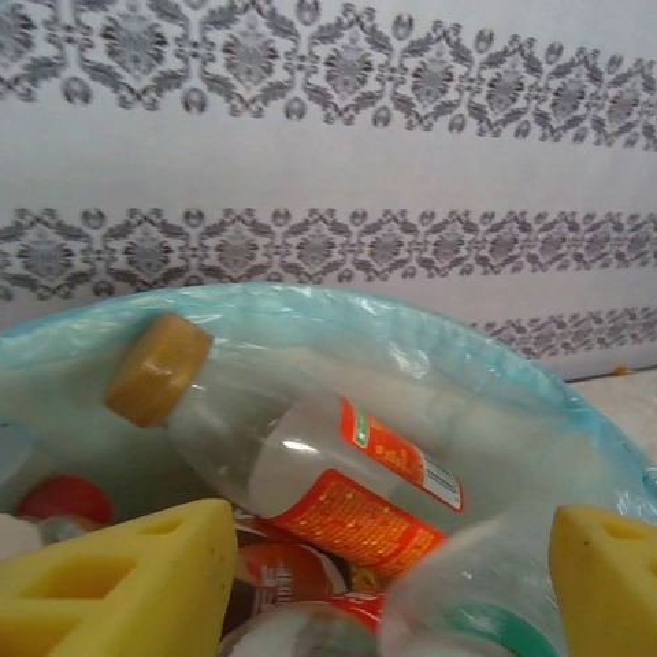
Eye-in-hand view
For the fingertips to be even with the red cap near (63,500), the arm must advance 77 millimeters.
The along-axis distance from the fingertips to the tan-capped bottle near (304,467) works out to 91 millimeters.
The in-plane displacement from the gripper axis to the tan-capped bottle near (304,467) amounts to 33 millimeters to the left and 63 millimeters down.
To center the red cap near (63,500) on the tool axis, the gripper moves 119 millimeters to the left and 67 millimeters down.
